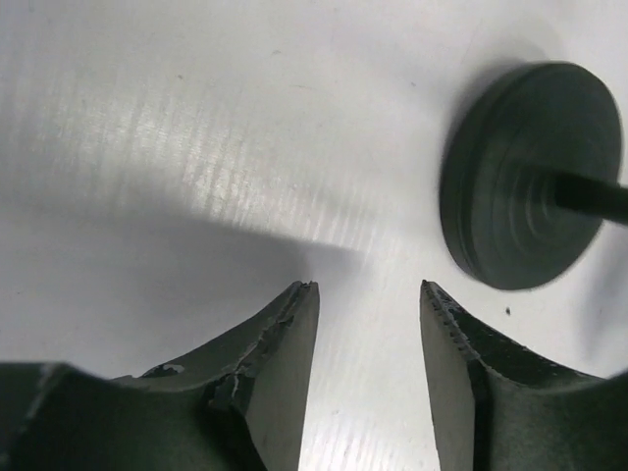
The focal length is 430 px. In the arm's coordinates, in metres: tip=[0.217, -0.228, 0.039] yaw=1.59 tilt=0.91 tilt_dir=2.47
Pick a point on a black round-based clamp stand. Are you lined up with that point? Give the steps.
Black round-based clamp stand: at (532, 191)
Where the gripper would land if lowered straight down: (331, 276)
Offset right in the picture ~ 0.104 m
Offset up in the picture ~ 0.028 m
Picture right, in the arm's axes = (cos(yaw), sin(yaw)) = (cos(1.59), sin(1.59)) = (-0.019, 1.000)
Picture up, in the arm's axes = (-sin(yaw), cos(yaw)) = (-1.000, -0.019)
Move = offset right * picture right + offset up * picture up = 0.104 * (-0.019, 1.000) + 0.028 * (-1.000, -0.019) = (-0.030, 0.103) m
Goal = tip + move = (0.217, -0.228) + (-0.030, 0.103) = (0.187, -0.125) m
Length of the move = sqrt((-0.030)**2 + 0.103**2) = 0.107 m
Lined up (within 0.02 m)? 0.107 >= 0.02, so no
